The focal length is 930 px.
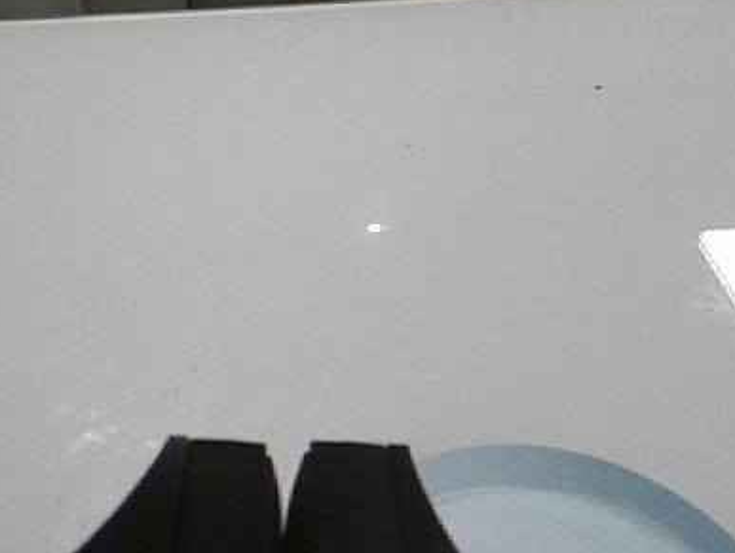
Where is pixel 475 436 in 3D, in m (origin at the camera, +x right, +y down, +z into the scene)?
(0.051, 0.076, 0.450)

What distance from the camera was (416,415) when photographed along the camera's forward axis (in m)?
0.459

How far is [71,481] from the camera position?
42.0cm

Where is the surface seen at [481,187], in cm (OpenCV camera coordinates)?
(7.3, -5.8, 61.4)

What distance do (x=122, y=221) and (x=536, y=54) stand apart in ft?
1.204

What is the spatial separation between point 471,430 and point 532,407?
0.112 ft

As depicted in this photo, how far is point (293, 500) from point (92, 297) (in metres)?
0.443

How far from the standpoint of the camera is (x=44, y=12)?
38.18 inches

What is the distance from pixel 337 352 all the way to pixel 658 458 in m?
0.163

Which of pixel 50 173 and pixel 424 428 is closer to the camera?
pixel 424 428

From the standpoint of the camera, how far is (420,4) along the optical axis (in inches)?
32.86

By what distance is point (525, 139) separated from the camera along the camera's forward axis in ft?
2.165

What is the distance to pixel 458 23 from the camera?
2.634ft

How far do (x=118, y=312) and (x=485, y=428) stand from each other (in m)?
0.211

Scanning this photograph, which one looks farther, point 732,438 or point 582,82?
point 582,82

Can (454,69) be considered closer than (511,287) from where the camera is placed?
No

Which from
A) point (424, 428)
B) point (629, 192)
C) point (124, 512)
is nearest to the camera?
point (124, 512)

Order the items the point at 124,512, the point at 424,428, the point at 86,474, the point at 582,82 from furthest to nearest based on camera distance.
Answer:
the point at 582,82, the point at 424,428, the point at 86,474, the point at 124,512

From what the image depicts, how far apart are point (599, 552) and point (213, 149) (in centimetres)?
38.0

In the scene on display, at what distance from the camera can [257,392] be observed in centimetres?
46.7

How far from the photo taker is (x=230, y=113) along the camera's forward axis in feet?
2.254

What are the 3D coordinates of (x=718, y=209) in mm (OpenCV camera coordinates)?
(214, -40, 595)

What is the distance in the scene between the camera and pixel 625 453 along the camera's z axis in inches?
17.51
